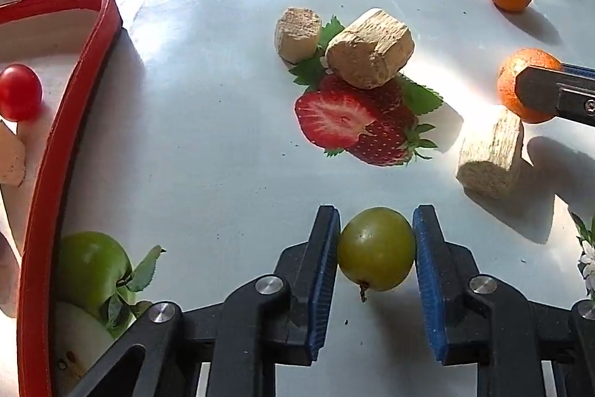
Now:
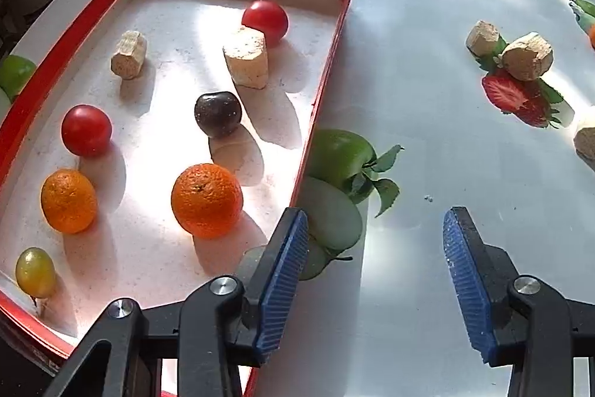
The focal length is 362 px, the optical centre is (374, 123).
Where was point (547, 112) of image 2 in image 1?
[410, 133]
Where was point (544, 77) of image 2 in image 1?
[405, 73]
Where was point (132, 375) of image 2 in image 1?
on the gripper
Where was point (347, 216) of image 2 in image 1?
hidden
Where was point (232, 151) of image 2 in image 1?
[0, 274]
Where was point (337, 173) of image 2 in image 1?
[92, 297]
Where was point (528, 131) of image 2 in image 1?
[372, 178]
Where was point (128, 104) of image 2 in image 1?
out of view
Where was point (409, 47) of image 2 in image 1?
[188, 76]
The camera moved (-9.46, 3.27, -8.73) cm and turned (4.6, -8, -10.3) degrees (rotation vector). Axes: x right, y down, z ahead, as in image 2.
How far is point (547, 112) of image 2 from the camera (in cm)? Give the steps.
In image 1: (410, 133)
Lens distortion: too large to triangulate
Depth by eye ≈ 25.8 cm
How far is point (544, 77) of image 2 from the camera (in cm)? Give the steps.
In image 1: (405, 73)
Lens distortion: too large to triangulate
Depth by eye ≈ 28.1 cm
